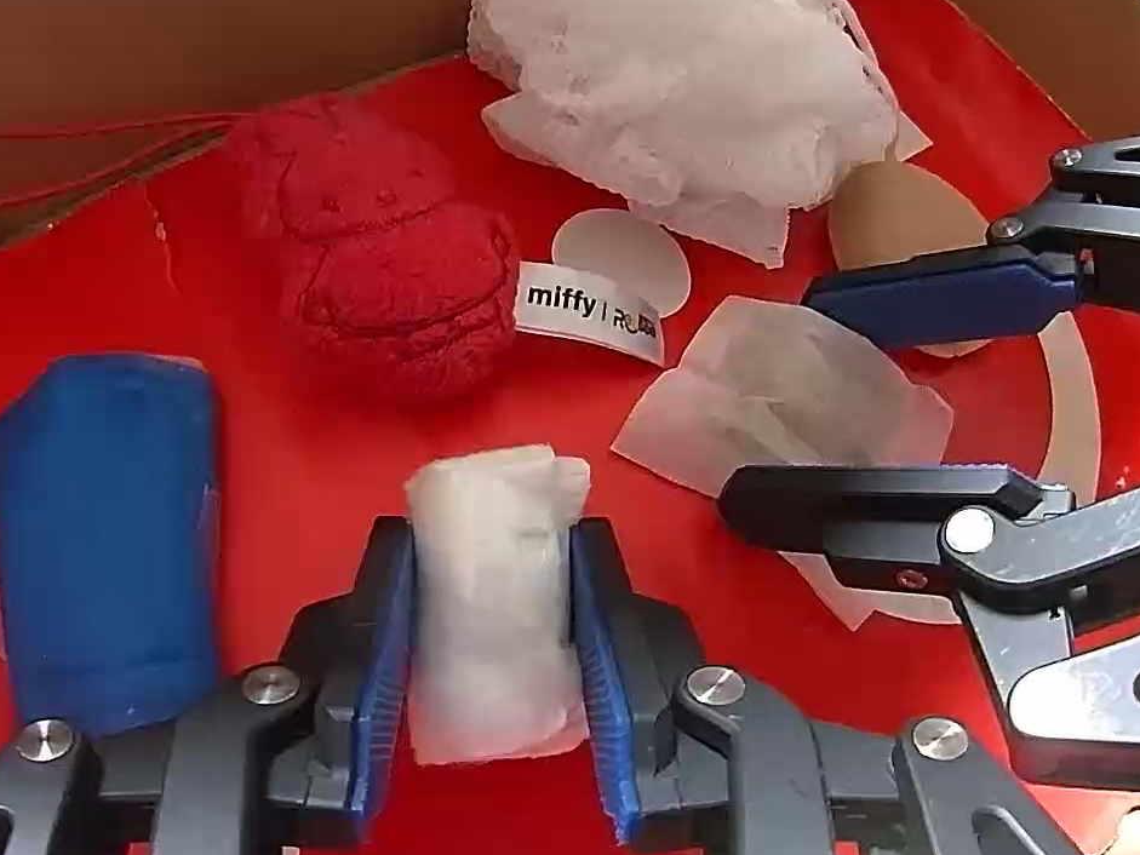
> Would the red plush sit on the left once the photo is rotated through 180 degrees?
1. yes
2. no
2
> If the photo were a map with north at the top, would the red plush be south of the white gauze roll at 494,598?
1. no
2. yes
1
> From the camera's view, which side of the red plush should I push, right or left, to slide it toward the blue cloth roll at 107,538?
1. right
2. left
1
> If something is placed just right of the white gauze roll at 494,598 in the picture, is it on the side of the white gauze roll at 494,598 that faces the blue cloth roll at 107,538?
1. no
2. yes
1
